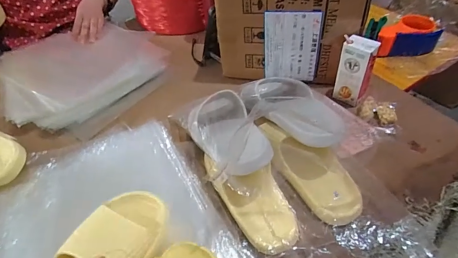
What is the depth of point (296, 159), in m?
0.478
